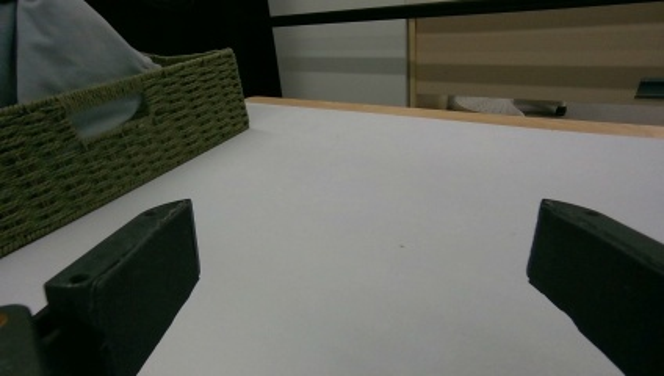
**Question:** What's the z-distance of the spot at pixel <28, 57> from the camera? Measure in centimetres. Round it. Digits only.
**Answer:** 33

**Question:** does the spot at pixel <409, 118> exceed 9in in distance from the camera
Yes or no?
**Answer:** Yes.

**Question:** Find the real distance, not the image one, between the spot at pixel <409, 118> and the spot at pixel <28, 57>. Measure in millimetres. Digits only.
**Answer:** 442

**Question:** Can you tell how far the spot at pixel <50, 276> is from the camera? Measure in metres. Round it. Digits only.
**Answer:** 0.28

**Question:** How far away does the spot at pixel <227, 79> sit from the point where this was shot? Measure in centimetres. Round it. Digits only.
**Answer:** 48

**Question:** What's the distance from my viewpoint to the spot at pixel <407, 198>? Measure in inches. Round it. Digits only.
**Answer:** 13

